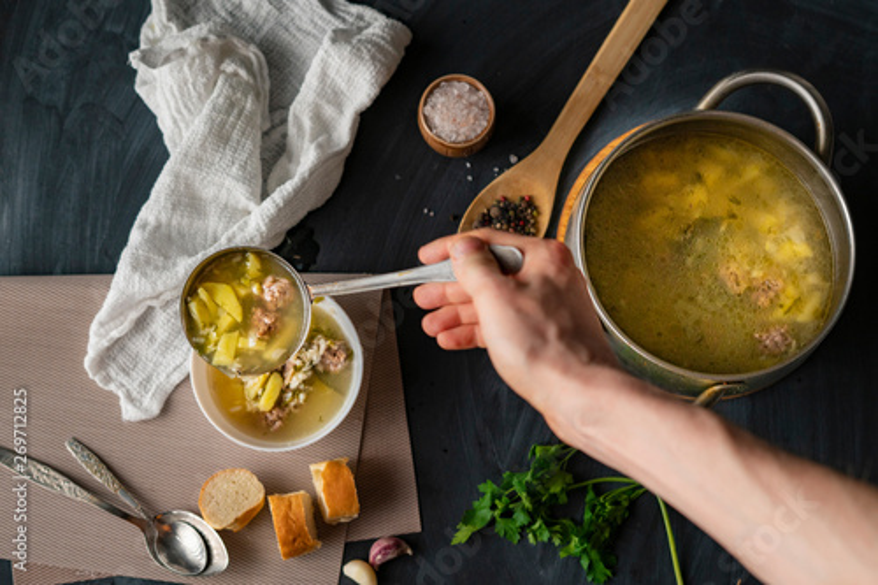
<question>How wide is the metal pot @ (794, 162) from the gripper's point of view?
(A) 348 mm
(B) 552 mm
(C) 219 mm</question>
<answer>(C) 219 mm</answer>
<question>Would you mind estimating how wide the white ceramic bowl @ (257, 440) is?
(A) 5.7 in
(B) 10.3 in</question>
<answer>(A) 5.7 in</answer>
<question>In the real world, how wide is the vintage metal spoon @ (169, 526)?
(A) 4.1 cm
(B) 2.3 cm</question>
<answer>(A) 4.1 cm</answer>
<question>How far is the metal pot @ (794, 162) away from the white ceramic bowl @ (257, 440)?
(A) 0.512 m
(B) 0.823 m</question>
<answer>(A) 0.512 m</answer>
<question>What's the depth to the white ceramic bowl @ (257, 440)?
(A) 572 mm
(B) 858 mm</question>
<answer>(B) 858 mm</answer>
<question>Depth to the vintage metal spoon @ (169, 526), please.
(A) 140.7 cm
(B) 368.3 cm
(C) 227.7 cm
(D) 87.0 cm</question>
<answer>(D) 87.0 cm</answer>
